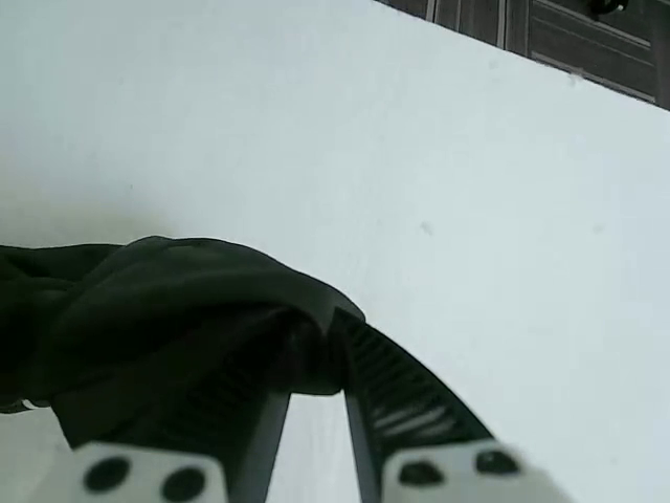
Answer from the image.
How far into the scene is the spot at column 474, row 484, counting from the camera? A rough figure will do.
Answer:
0.07 metres.
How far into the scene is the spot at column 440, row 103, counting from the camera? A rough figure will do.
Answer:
0.37 metres.
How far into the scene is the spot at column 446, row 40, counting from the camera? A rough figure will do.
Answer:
0.38 metres.
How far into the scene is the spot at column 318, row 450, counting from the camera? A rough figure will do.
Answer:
0.27 metres.
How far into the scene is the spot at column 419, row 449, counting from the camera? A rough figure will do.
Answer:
0.08 metres.
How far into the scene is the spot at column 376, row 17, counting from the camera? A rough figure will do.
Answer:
0.37 metres.
